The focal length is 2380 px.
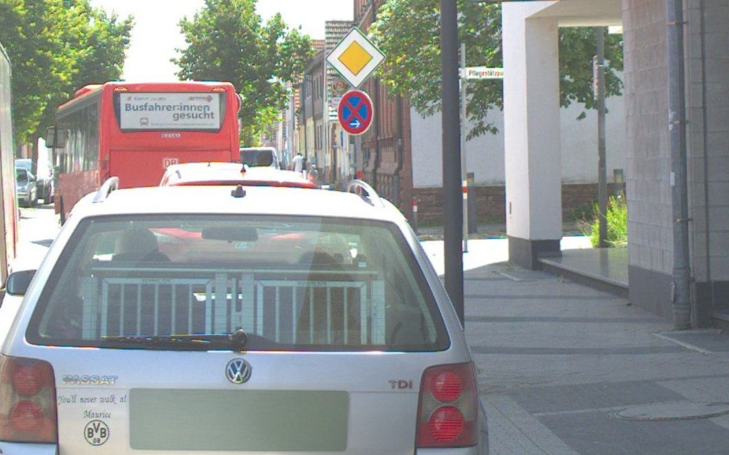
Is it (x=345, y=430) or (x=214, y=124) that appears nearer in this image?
(x=345, y=430)

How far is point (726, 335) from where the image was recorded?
1887 centimetres

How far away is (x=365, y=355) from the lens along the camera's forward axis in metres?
7.48

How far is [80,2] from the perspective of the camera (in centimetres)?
7775

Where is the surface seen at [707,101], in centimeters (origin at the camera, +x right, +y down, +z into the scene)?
(281, -102, 1955)

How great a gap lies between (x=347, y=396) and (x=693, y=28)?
12541 millimetres

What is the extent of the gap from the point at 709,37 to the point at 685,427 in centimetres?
667

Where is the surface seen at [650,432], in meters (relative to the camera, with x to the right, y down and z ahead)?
(1.59, 1.13, 13.28)

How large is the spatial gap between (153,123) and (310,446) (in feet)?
113

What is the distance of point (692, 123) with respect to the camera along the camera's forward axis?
1945 centimetres

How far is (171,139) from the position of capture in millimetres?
41803

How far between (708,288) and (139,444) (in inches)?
499

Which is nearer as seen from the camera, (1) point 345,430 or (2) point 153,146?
(1) point 345,430

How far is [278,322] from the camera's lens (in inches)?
300

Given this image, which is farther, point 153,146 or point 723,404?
point 153,146

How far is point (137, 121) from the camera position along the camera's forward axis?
41661mm

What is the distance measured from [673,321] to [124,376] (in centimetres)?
1391

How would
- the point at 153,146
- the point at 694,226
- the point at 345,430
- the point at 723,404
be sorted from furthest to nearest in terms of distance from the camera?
the point at 153,146 → the point at 694,226 → the point at 723,404 → the point at 345,430

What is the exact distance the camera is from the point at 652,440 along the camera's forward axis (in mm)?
12888

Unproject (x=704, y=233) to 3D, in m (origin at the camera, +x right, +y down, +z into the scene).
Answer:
(2.77, 0.05, 19.49)

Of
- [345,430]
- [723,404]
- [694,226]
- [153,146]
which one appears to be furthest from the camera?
[153,146]

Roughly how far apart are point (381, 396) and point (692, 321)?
13.0 meters

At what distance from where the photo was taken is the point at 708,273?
19.5 meters
